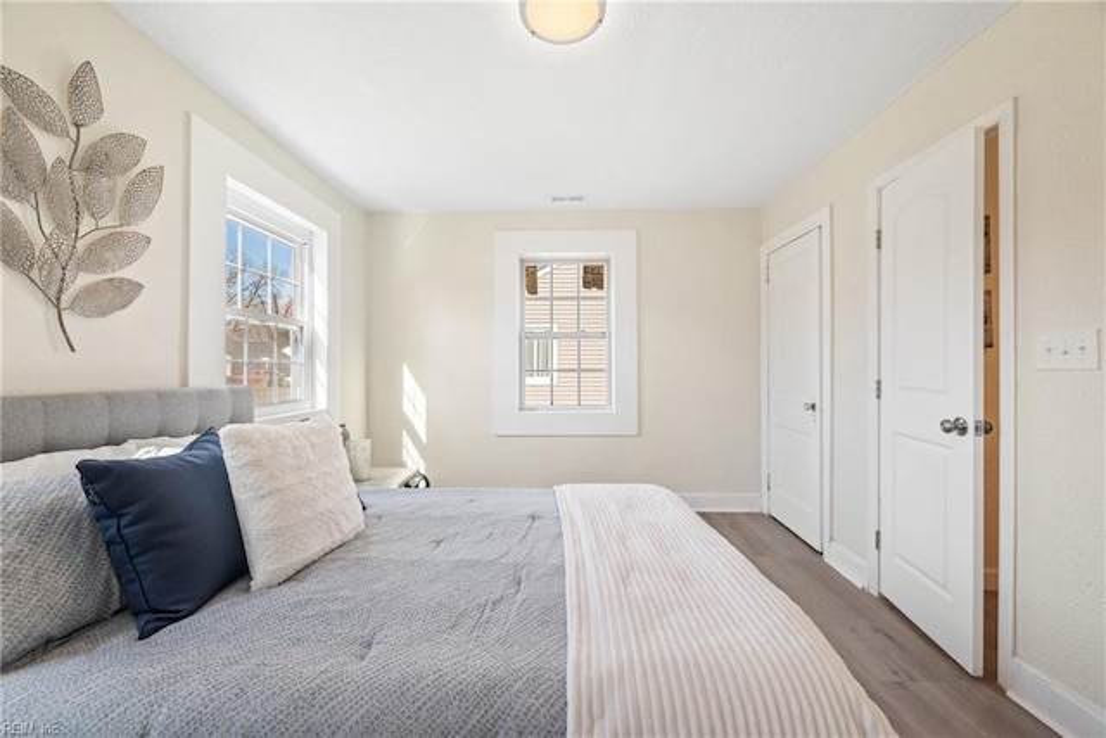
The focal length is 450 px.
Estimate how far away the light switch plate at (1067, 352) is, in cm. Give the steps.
Edges: (1035, 351), (1100, 349)
Actual span ≈ 19.9 cm
Span in pixels = √((1100 − 1035)² + (351 − 349)²) = 65 px
Depth = focal length × actual span ÷ span in pixels = 450 × 19.9 ÷ 65 = 137.8 cm
